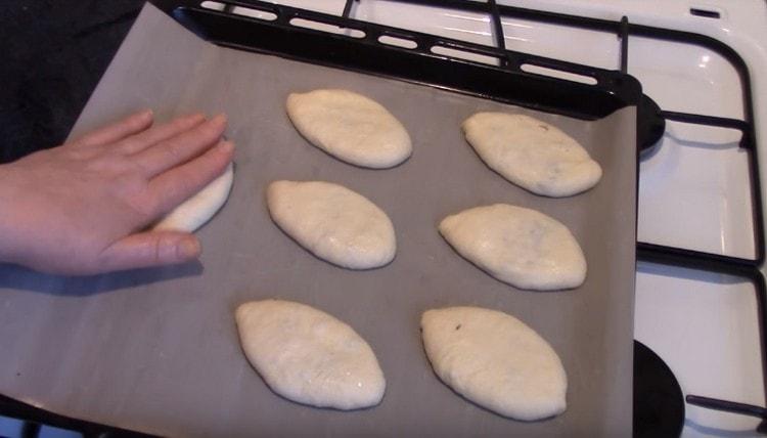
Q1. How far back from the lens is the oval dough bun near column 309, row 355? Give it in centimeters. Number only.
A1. 82.5

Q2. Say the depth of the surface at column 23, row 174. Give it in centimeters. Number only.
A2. 82.0

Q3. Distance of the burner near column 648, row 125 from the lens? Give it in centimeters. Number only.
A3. 94.7

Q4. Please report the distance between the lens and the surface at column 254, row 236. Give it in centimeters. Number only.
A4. 89.5

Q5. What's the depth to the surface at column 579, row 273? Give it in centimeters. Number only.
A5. 87.3

